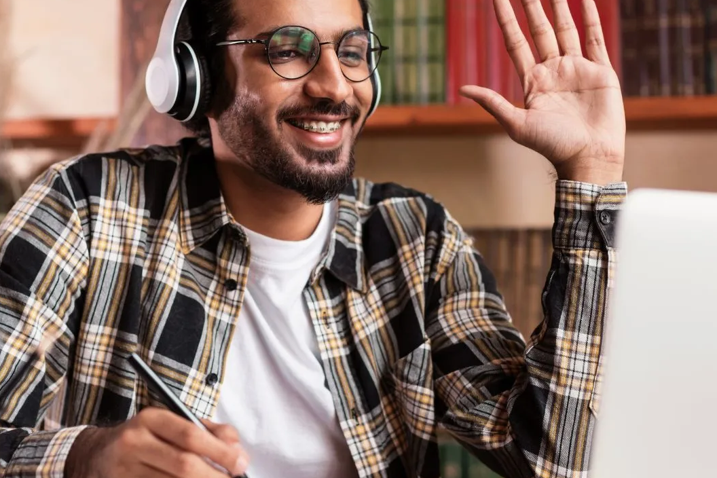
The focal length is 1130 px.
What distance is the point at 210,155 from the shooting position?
165 centimetres

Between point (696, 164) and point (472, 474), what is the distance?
840mm

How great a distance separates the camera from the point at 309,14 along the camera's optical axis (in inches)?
61.4

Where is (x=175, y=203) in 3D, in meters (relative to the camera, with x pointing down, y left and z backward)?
(-0.05, 0.25, -1.56)

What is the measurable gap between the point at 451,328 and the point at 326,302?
17 centimetres

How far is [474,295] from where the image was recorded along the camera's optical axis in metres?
1.55

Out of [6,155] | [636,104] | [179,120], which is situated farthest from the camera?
[6,155]

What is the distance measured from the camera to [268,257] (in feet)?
5.13

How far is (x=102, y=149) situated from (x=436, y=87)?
0.71m

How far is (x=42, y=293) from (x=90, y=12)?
146cm

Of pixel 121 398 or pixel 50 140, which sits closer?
pixel 121 398

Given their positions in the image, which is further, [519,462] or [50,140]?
[50,140]

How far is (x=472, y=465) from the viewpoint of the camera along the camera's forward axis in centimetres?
230

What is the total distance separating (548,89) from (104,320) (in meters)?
0.64

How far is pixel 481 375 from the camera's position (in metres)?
1.46

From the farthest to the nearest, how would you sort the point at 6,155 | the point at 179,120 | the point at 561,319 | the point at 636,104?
1. the point at 6,155
2. the point at 636,104
3. the point at 179,120
4. the point at 561,319

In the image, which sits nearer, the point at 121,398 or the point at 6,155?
the point at 121,398

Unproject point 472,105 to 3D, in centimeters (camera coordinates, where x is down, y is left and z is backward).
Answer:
(-27, -23, -230)

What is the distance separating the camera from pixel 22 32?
2.74 m

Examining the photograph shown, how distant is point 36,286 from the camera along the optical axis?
139cm

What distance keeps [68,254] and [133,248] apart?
94 millimetres

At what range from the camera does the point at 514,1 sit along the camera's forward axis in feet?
7.72

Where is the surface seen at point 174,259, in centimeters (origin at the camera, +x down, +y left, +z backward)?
(3, 25, -152)
